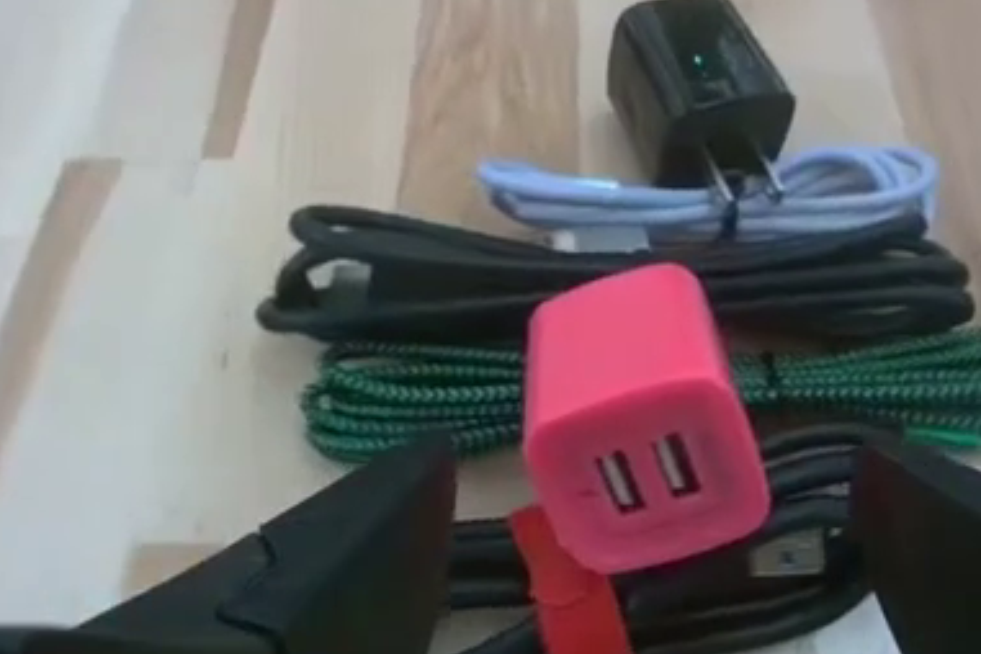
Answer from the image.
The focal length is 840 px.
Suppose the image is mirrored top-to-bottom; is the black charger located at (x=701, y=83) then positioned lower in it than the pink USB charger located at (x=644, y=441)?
yes
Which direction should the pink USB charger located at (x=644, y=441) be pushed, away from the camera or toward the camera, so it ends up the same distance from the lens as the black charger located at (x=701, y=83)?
away from the camera
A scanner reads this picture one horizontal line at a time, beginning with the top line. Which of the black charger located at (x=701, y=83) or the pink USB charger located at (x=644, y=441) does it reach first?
the black charger
